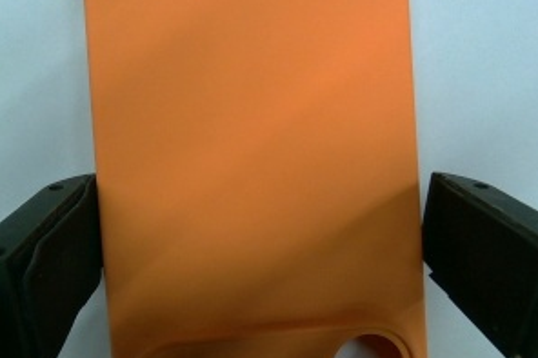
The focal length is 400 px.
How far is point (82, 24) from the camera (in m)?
0.099
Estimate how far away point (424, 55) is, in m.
0.104
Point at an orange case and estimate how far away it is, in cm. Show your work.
Pixel: (253, 68)
Opposite edges: (100, 202), (417, 186)
Span in pixels = √((417 - 100)² + (202 - 186)²) = 317 px
Real span ≈ 6.9 cm
Depth = focal length · real span / span in pixels = 400 · 6.9 / 317 = 8.7 cm
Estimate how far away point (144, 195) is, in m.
0.085
